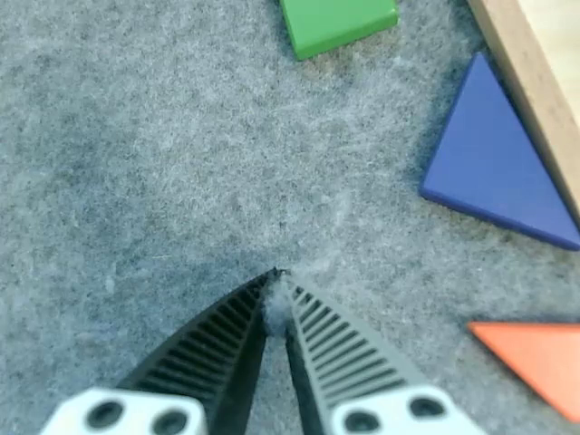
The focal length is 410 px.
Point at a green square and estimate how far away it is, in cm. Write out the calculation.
Pixel: (335, 24)
Opposite edges: (287, 30), (382, 30)
Apparent size = 382 - 287 = 95 px
Actual size ~ 3.1 cm
Distance from the camera = focal length * actual size / apparent size = 410 * 3.1 / 95 = 13.4 cm
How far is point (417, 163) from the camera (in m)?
0.130
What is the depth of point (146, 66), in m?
0.151
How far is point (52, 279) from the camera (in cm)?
14.9
